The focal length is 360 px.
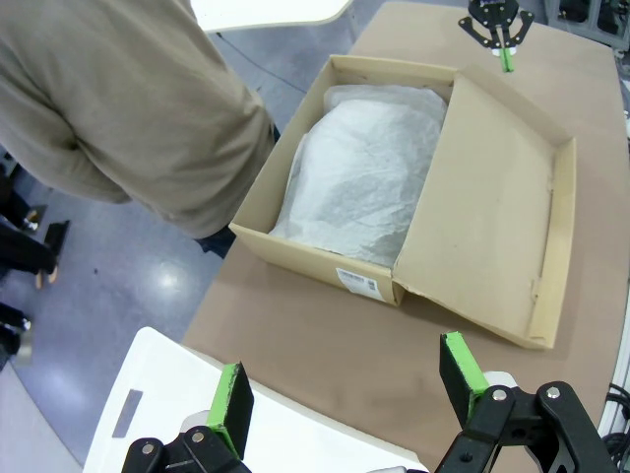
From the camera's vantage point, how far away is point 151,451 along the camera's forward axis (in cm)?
7.8

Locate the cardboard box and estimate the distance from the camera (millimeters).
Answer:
[296, 251], 418 millimeters

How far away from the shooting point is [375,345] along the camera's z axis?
44.4 centimetres

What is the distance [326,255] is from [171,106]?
346 mm

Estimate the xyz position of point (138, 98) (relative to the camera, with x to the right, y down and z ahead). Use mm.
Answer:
(-260, -211, 452)

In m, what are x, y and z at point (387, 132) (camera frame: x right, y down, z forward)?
(0.100, -0.152, 0.474)

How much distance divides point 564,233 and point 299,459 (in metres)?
0.461

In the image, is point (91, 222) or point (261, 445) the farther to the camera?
point (91, 222)

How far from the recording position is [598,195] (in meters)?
0.432

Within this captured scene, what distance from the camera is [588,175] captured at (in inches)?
17.72

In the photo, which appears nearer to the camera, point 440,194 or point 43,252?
point 440,194

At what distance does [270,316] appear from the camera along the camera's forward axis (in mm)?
500

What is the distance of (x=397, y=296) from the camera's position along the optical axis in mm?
425

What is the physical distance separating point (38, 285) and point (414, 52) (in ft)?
8.947

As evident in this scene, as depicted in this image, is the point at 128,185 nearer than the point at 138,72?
No

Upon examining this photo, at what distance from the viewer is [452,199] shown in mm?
389

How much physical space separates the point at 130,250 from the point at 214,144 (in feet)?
5.283

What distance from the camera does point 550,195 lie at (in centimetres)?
46.0
